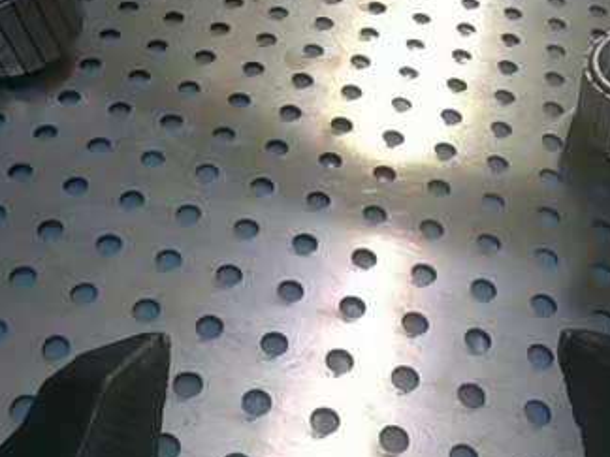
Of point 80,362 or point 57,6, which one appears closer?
point 80,362

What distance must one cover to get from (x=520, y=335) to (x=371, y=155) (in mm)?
65

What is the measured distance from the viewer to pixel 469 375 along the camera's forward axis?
16.1 cm

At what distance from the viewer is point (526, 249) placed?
18.7cm

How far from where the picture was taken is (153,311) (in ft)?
0.535

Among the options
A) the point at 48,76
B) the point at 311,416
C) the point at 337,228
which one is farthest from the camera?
the point at 48,76

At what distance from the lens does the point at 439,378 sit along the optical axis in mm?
160

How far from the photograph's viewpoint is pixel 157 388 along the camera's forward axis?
98 millimetres

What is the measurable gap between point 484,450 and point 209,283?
2.80 inches

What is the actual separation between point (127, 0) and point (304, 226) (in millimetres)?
105

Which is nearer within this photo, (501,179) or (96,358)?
(96,358)

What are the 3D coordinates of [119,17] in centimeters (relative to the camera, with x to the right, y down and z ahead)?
(-5.7, -6.5, 23.0)

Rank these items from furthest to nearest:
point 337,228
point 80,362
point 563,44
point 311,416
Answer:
point 563,44
point 337,228
point 311,416
point 80,362

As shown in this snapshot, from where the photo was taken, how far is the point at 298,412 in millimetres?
151

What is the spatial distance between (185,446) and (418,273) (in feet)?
0.232

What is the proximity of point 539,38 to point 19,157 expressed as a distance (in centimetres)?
16.7

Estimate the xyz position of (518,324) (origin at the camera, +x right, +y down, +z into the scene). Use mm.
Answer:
(50, 23, 171)

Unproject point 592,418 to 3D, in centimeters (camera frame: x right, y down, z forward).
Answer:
(3.8, 2.6, 9.6)

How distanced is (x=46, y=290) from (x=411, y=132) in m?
0.109

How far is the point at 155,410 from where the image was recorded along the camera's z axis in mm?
97

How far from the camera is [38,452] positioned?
0.069m

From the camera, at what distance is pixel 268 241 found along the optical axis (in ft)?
0.590
